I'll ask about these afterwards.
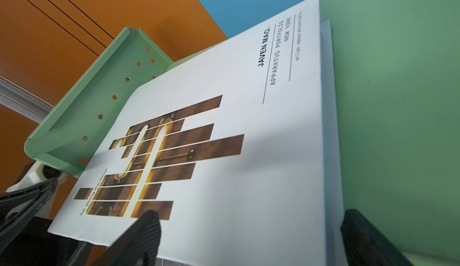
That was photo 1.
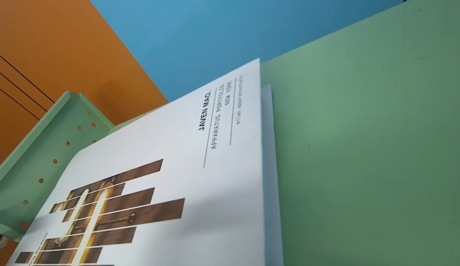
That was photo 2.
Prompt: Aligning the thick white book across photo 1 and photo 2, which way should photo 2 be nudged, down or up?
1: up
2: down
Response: 1

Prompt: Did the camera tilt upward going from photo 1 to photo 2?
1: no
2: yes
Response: 2

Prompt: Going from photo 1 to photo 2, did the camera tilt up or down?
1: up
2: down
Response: 1

